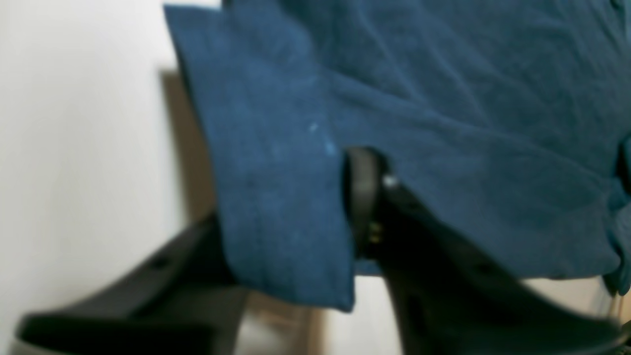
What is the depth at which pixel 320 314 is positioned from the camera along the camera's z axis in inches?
5.17

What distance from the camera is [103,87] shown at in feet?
0.29

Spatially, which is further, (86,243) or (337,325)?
(337,325)

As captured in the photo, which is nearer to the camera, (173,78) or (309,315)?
(173,78)

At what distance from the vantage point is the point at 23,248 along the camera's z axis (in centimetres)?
8.2

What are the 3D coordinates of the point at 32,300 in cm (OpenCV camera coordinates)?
(-9.3, 3.8, 8.4)

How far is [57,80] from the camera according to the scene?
0.274 feet

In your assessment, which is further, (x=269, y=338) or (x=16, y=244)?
(x=269, y=338)

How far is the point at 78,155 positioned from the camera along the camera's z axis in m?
0.09

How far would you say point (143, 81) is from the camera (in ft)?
0.31

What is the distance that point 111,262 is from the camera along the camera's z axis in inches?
3.64

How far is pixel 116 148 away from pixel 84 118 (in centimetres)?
1.3

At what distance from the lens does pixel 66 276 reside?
87 mm

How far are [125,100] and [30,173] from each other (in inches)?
1.41

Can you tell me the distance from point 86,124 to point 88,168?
1.4 cm

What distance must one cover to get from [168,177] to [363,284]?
0.348ft

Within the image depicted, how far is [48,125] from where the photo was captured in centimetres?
8.3

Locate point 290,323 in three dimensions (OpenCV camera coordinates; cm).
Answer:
(-1.4, 6.7, 12.5)

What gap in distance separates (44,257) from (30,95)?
5.1 cm

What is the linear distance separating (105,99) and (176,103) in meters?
0.02

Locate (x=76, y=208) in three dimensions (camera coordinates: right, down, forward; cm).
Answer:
(-8.1, 0.9, 8.7)
